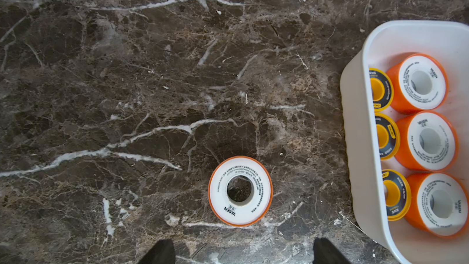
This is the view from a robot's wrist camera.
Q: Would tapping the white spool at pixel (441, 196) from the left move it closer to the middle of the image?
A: no
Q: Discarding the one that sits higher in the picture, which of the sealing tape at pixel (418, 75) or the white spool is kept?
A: the white spool
